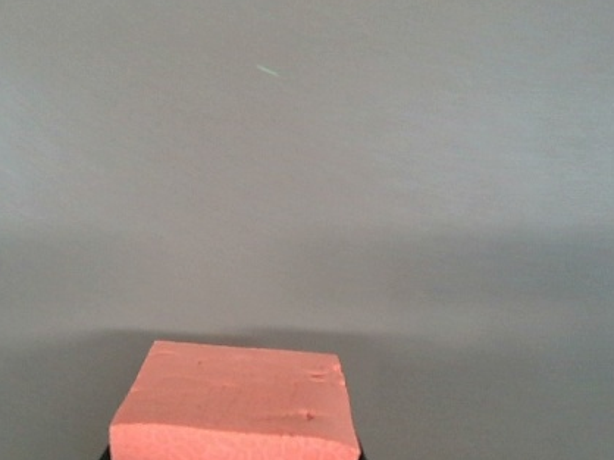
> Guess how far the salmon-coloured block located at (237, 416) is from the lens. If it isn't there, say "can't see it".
13.2 centimetres
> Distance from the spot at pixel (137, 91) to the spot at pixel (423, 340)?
15.9 centimetres
